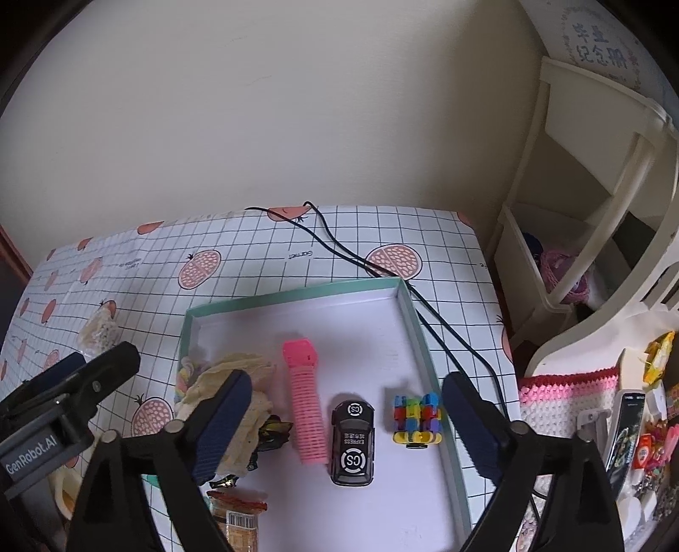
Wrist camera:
farther from viewpoint the teal-rimmed tray seen at (429, 361) vs the black toy car seen at (352, 440): The teal-rimmed tray
sensor-to-pink comb seen at (305, 408) distance: 19.0 centimeters
sensor-to-small multicoloured block toy seen at (418, 418) distance: 17.3 centimeters
farther from camera (point (395, 127) vs point (157, 410)): Point (395, 127)
sensor-to-point (499, 256) distance: 41.0 centimeters
point (183, 249) or point (445, 289) farther away: Point (183, 249)
measured depth of point (551, 221): 36.0 centimeters
depth at point (370, 280): 25.3 centimeters
